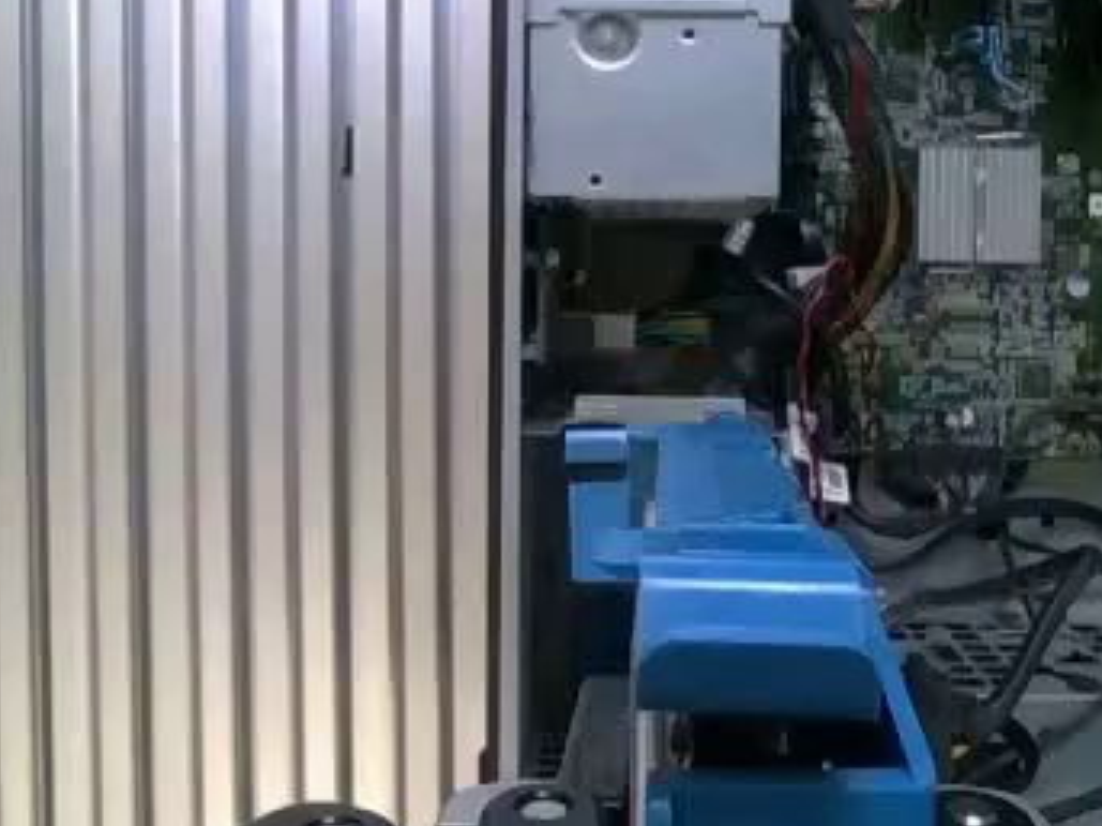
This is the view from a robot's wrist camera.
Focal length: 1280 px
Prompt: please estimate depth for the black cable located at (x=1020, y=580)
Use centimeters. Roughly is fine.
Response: 46 centimetres

